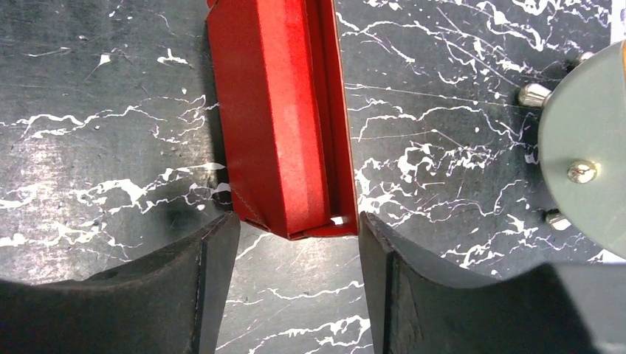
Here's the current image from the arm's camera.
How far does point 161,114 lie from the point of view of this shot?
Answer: 0.188 m.
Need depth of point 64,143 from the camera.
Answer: Close to 0.168 m.
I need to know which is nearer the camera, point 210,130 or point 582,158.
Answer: Point 210,130 is closest.
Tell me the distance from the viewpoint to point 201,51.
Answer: Around 0.197 m.
